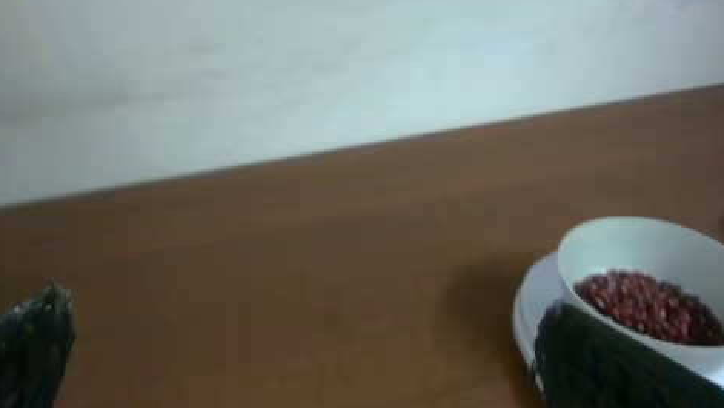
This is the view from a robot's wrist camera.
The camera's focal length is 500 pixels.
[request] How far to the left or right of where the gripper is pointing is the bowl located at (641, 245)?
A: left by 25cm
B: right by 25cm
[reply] B
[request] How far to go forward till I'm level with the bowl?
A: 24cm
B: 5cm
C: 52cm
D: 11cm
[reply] A
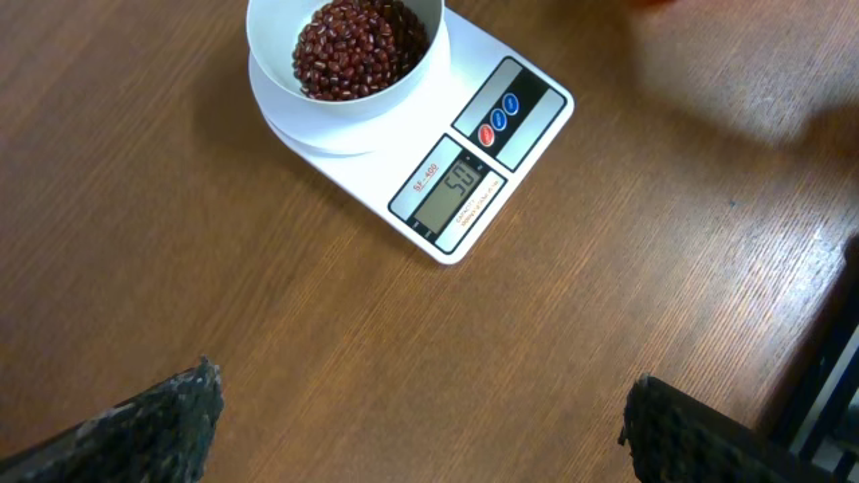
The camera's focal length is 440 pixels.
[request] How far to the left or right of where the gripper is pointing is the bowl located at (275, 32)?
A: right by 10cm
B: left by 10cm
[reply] B
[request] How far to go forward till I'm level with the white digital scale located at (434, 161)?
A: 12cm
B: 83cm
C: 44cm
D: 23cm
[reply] D
